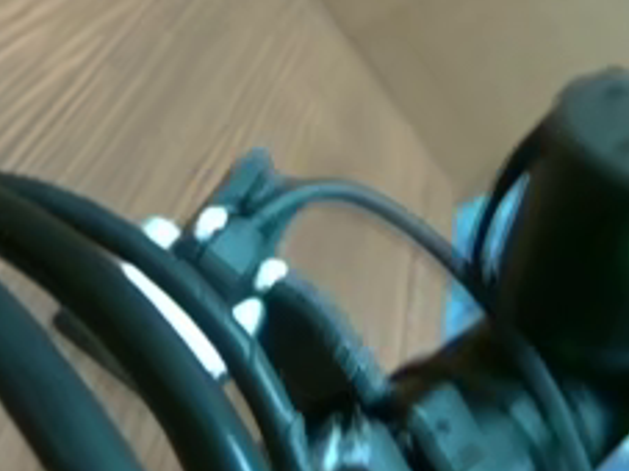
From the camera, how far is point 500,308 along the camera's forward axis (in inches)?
9.89

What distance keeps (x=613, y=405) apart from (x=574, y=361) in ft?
0.066

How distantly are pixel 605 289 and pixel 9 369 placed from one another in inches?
7.09

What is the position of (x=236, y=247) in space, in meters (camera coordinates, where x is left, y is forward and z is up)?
(0.018, 0.208, -0.003)

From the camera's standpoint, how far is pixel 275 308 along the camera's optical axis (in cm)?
21.6

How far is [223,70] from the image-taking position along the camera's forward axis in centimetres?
61.9

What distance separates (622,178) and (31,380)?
0.166 m

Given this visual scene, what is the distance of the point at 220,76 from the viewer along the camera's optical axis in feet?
2.015

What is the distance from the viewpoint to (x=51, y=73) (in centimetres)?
47.1

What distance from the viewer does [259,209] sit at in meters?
0.215

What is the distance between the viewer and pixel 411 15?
806 millimetres

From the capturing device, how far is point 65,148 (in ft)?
1.502

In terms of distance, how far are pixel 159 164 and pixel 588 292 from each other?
1.095 feet

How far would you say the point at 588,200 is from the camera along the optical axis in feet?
0.695

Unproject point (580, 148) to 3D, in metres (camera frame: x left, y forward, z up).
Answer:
(-0.063, 0.211, 0.021)

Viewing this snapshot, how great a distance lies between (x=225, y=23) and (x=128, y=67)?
0.141m

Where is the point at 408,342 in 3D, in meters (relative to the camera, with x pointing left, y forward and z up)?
(-0.070, 0.676, -0.078)
